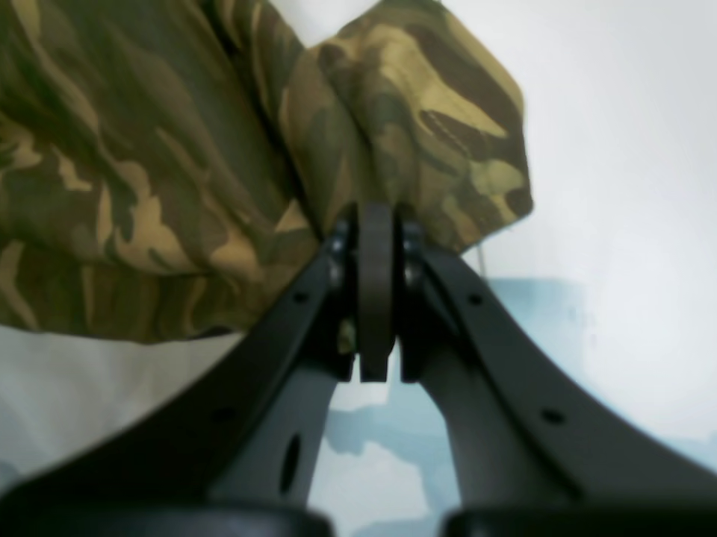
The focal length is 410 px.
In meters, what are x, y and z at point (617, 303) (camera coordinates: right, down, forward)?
(0.096, 0.013, 0.145)

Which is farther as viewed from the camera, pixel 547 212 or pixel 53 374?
pixel 53 374

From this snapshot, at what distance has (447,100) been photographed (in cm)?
13.2

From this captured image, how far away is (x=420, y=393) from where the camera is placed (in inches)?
6.96

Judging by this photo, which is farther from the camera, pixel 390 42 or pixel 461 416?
pixel 390 42

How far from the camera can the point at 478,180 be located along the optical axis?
0.13 meters

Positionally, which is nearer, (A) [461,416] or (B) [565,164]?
(A) [461,416]

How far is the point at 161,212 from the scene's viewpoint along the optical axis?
0.16m

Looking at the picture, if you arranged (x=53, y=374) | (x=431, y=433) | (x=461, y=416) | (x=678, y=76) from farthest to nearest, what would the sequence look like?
1. (x=53, y=374)
2. (x=431, y=433)
3. (x=678, y=76)
4. (x=461, y=416)

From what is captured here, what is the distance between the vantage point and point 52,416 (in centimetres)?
25.7

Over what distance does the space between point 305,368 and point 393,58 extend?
4.12 inches

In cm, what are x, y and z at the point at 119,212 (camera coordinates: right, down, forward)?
(-9.0, -2.1, 16.2)

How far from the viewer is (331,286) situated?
9.0 centimetres

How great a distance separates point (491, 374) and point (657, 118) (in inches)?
4.90

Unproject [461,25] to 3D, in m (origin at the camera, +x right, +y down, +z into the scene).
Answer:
(0.035, -0.082, 0.135)

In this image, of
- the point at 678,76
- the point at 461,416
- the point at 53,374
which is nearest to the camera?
the point at 461,416

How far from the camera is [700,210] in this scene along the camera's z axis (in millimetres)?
132

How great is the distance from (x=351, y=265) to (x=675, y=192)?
0.388 feet

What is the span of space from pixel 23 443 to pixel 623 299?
1.143 feet

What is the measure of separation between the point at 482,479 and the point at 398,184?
87mm

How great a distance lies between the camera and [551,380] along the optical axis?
62 mm

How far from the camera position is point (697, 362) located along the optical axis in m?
0.14

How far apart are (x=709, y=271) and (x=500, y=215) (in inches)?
3.00
